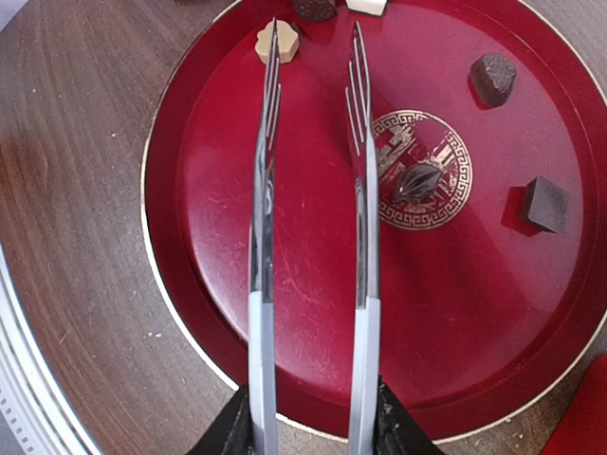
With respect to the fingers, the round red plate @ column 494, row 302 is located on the right.
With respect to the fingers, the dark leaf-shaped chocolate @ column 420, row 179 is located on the right.
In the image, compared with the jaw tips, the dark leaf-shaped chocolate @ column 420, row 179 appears higher.
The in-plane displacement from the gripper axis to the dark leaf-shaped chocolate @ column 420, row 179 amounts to 0.056 m right and 0.045 m up.
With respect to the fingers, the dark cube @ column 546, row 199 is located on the right.
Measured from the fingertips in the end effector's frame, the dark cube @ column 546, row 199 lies 0.130 m right, 0.042 m up and 0.076 m forward.
